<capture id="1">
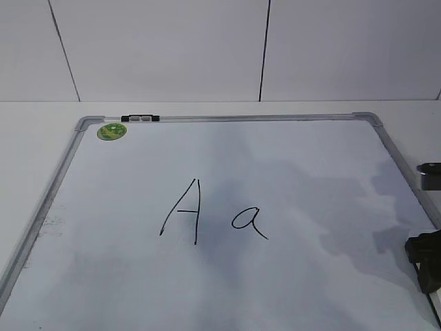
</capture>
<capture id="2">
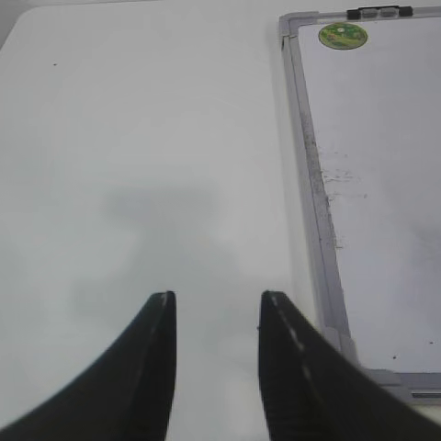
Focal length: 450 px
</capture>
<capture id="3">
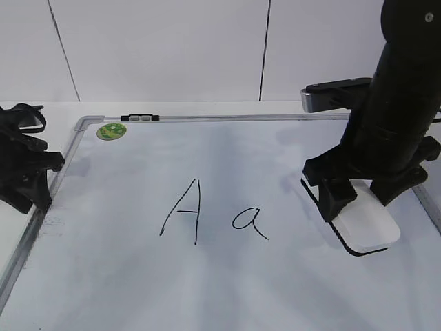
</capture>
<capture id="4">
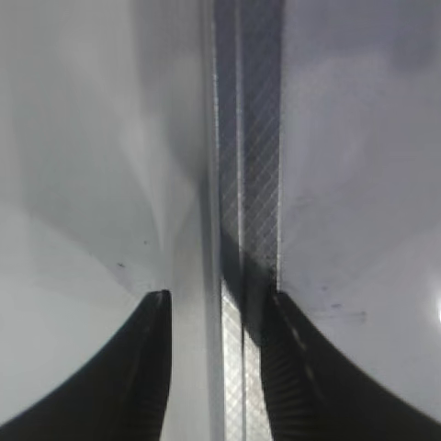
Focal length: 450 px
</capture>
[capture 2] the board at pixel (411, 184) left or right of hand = Right
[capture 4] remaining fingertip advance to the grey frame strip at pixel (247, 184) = 0.012 metres
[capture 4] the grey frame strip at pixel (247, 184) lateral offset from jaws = Right by 0.007 metres
